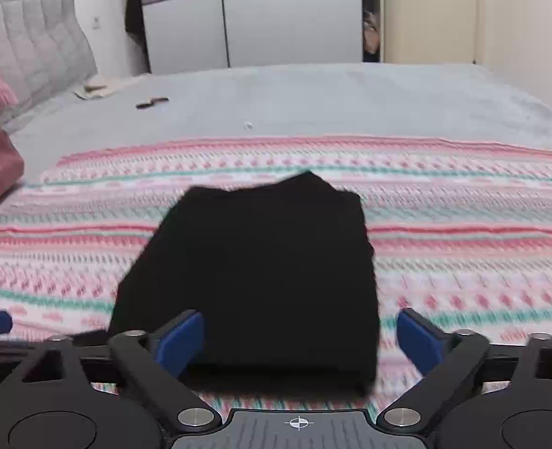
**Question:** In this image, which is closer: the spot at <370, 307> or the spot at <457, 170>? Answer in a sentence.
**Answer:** The spot at <370, 307> is closest.

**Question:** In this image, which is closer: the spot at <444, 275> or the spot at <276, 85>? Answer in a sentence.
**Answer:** The spot at <444, 275> is closest.

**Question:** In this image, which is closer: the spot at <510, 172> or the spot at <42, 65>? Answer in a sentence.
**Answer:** The spot at <510, 172> is closest.

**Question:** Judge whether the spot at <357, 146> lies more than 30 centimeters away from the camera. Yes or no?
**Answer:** yes

